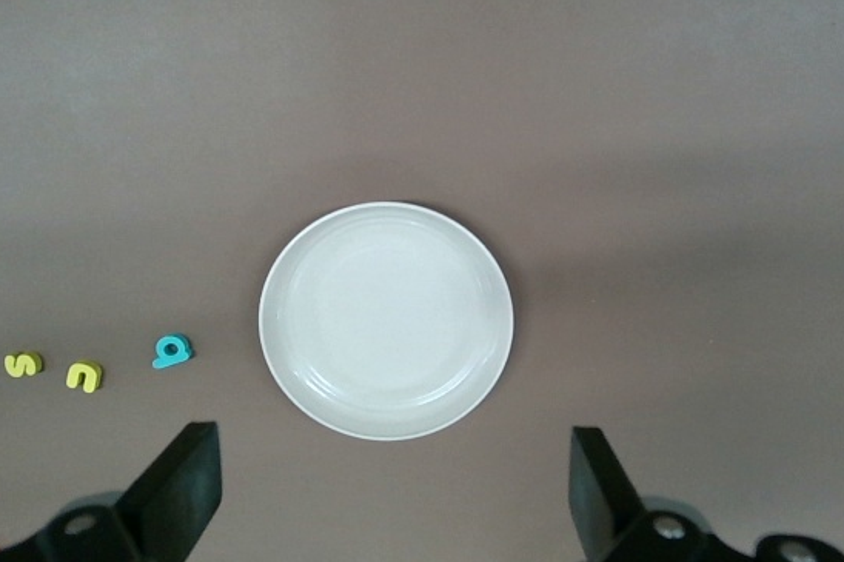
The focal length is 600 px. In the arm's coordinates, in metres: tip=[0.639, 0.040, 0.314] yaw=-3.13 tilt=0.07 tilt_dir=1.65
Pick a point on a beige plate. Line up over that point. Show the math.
Beige plate: pixel (385, 321)
Spot straight below the gripper: (419, 228)
Offset right in the picture ≈ -0.029 m
Offset up in the picture ≈ -0.079 m
Picture right, in the arm's axes = (cos(yaw), sin(yaw)) = (cos(-3.13), sin(-3.13)) = (-1.000, -0.012)
Picture up, in the arm's axes = (-sin(yaw), cos(yaw)) = (0.012, -1.000)
Move = offset right × picture right + offset up × picture up = -0.029 × (-1.000, -0.012) + (-0.079) × (0.012, -1.000) = (0.028, 0.079) m
New position = tip + move = (0.639, 0.040) + (0.028, 0.079) = (0.667, 0.119) m
Distance to move = √(0.028² + 0.079²) = 0.084 m
Lined up to begin with (within 0.02 m)? 0.084 ≥ 0.02, so no
